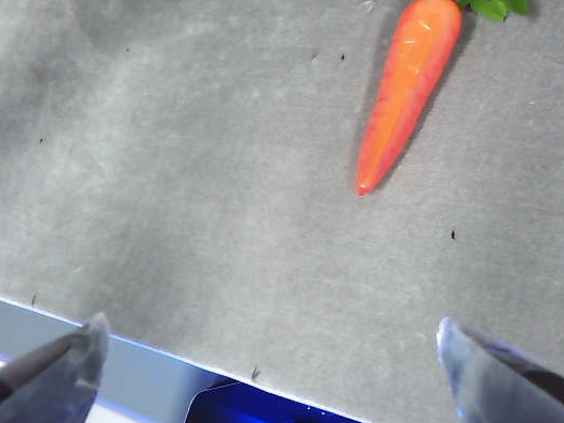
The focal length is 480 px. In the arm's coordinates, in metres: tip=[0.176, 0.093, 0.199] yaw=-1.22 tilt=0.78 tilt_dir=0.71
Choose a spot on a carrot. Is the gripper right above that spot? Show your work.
Carrot: at (408, 85)
Spot straight below the gripper: (375, 378)
Gap right in the picture ~ 0.038 m
Gap up in the picture ~ 0.182 m
Picture right, in the arm's axes = (cos(yaw), sin(yaw)) = (cos(-1.22), sin(-1.22)) = (0.344, -0.939)
Picture up, in the arm's axes = (-sin(yaw), cos(yaw)) = (0.939, 0.344)
Move = gap right * picture right + gap up * picture up = 0.038 * (0.344, -0.939) + 0.182 * (0.939, 0.344) = (0.184, 0.027) m
New position = tip + move = (0.176, 0.093) + (0.184, 0.027) = (0.360, 0.120) m
Length of the move = sqrt(0.184**2 + 0.027**2) = 0.186 m
Lined up (within 0.02 m)? 0.186 >= 0.02, so no
